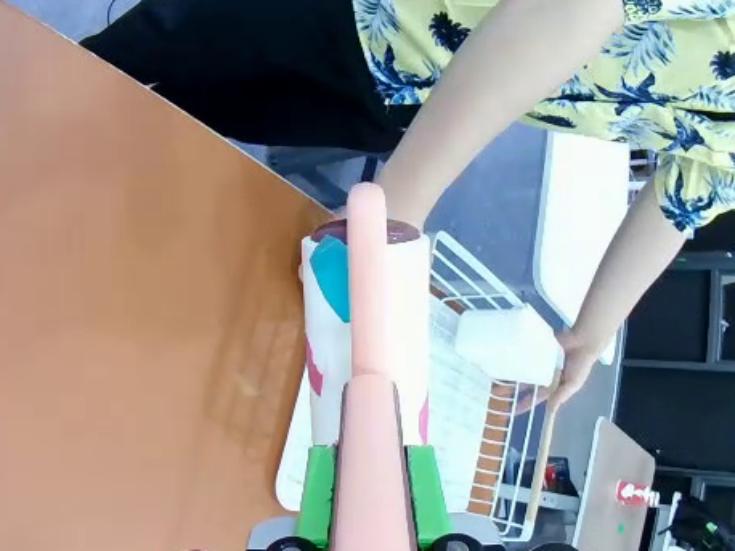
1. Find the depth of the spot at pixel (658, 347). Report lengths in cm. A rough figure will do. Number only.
450
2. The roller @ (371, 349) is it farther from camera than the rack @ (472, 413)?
No.
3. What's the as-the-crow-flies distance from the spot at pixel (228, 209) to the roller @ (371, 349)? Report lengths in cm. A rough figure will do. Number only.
41
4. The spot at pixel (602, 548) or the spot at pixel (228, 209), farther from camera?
spot at pixel (602, 548)
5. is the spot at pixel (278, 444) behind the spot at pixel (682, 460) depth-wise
No.
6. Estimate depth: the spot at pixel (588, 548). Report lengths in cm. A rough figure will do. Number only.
168
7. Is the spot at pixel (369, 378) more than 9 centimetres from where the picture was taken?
Yes.
